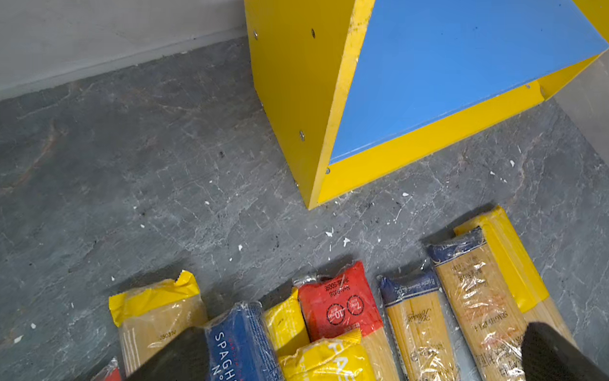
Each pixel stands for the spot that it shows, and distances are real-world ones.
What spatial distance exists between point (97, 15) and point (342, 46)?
1.400 feet

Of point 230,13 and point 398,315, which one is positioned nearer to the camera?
point 398,315

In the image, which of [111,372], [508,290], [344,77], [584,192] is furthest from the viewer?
[584,192]

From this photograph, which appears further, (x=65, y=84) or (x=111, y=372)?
(x=65, y=84)

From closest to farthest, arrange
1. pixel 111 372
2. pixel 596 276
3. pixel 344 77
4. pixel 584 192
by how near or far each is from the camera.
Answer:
pixel 344 77, pixel 111 372, pixel 596 276, pixel 584 192

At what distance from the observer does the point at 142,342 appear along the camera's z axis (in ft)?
1.200

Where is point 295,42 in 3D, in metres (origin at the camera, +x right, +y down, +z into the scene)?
(-0.006, -0.108, 0.251)

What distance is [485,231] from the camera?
0.431 metres

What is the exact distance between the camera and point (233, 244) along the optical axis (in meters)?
0.435

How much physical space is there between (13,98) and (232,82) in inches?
10.13

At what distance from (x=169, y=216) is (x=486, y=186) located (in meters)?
0.452

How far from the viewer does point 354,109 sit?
0.339m

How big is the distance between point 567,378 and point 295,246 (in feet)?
1.232

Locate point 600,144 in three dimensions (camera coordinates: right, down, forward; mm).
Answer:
(596, -83, 550)

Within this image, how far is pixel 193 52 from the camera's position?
0.523 meters

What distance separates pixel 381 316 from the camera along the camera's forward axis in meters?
0.415

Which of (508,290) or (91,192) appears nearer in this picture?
(508,290)

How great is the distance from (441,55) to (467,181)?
0.200 metres

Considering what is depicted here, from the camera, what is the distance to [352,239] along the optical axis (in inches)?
17.49

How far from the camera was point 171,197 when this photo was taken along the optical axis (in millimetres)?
450

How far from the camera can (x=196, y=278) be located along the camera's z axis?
0.421 meters

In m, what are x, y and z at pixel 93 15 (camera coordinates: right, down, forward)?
(-0.263, -0.212, 0.462)

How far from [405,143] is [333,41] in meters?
0.330
